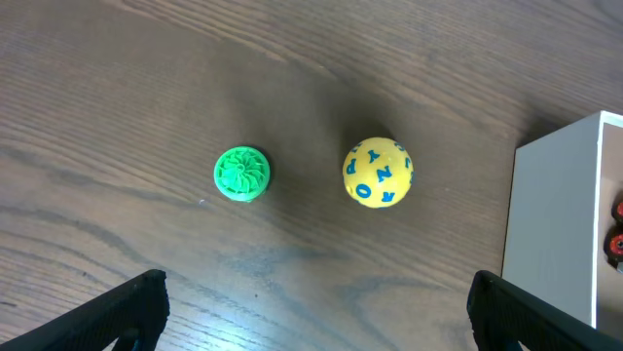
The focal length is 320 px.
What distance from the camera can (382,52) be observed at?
37.1cm

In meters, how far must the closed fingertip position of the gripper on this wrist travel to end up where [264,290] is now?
0.219

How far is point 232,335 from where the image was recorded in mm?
284

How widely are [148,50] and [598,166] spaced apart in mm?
430

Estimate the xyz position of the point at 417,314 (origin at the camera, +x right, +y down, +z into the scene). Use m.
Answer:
(0.099, 0.134, 0.304)

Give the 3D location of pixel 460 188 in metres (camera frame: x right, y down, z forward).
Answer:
(0.158, 0.014, 0.339)

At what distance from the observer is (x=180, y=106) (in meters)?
0.331

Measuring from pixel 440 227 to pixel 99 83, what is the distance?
1.268 feet

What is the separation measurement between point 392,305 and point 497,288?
24.1 cm

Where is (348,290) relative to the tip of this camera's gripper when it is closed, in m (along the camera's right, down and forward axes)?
(0.034, 0.076, 0.208)

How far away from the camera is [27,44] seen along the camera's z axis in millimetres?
332

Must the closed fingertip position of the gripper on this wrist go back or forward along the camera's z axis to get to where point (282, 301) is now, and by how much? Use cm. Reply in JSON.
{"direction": "forward", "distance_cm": 20.0}

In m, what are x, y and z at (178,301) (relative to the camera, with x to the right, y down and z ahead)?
(-0.124, 0.115, 0.287)

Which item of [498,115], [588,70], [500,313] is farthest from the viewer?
[588,70]

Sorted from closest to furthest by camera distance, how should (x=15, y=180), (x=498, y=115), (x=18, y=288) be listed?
(x=18, y=288) < (x=15, y=180) < (x=498, y=115)

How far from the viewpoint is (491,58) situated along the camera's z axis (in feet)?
1.260

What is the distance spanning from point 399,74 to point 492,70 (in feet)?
0.385

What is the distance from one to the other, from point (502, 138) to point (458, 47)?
0.123m

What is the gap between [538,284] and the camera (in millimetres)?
262

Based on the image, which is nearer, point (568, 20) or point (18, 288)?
point (18, 288)

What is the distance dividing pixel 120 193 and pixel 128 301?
268 millimetres

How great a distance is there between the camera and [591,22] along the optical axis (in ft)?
1.352

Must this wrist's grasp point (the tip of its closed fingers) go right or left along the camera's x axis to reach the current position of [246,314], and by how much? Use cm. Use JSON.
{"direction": "left", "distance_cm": 6.1}

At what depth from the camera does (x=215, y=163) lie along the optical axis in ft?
1.051

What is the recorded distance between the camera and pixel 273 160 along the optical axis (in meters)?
0.327

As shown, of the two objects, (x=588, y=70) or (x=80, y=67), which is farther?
(x=588, y=70)

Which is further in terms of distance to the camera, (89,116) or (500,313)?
(89,116)
